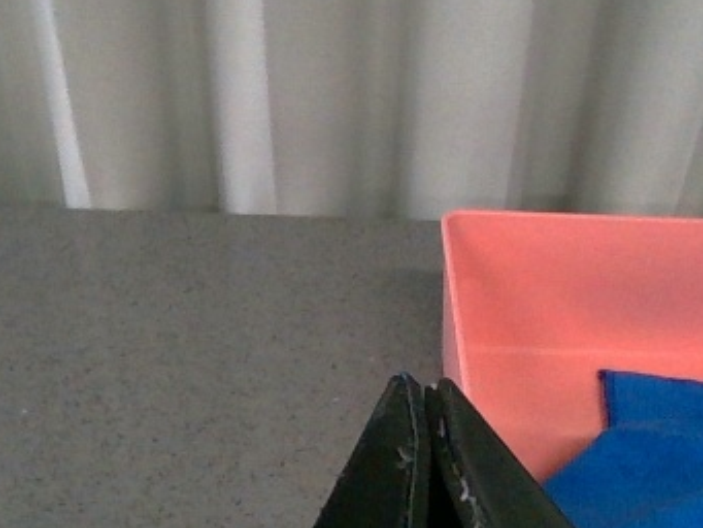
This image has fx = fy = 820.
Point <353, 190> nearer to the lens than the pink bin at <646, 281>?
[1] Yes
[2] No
[2]
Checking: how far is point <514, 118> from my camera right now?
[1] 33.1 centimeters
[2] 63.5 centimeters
[2]
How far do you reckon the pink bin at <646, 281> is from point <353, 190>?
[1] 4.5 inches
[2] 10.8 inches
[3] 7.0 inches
[2]
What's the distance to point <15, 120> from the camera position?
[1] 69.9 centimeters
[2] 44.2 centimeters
[1]
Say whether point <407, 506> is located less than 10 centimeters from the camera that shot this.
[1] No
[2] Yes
[2]
